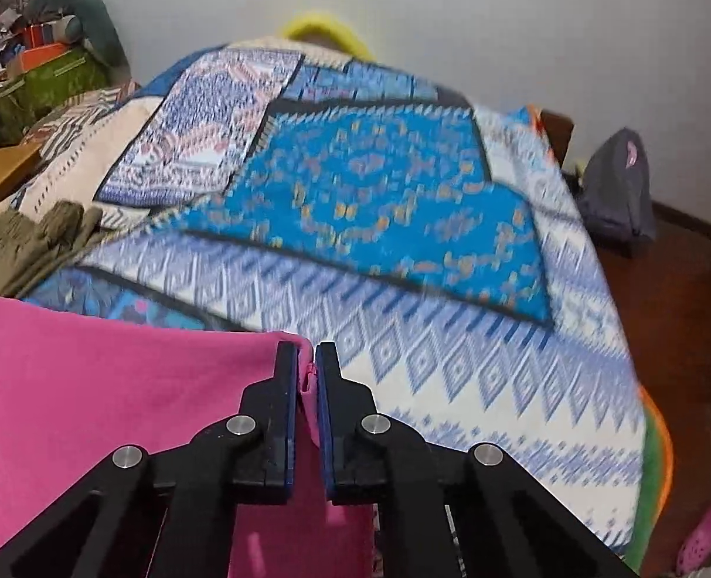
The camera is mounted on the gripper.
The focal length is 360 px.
[request] ok so the point at (329, 291) and the point at (256, 3), which one is further away from the camera in this shot
Answer in a sentence.
[reply] Of the point at (329, 291) and the point at (256, 3), the one sitting further away is the point at (256, 3).
[request] Which is at a greater distance from the camera, the point at (91, 131) or the point at (575, 403)? Answer in a sentence.
[reply] Between the point at (91, 131) and the point at (575, 403), the one lying at greater depth is the point at (91, 131).
[request] What is the true 3D distance from the point at (256, 3) to the point at (233, 464)? Answer in a sentence.
[reply] The real-world distance between the point at (256, 3) and the point at (233, 464) is approximately 1.454m.
[request] How far from the camera would you say the point at (123, 7) is? Answer in a sentence.
[reply] The camera's distance to the point at (123, 7) comes out to 0.958m.
[request] Work out how far the point at (474, 370) is from the camera's viewpoint. Answer in a sentence.
[reply] From the lens, the point at (474, 370) is about 0.182m away.
[request] Checking: how far is the point at (233, 464) from my camera right now? Answer in a sentence.
[reply] In camera coordinates, the point at (233, 464) has a depth of 0.068m.
[request] Find the distance between the point at (91, 131) and the point at (575, 403). Answer in a sentence.
[reply] Between the point at (91, 131) and the point at (575, 403), the distance is 0.663m.
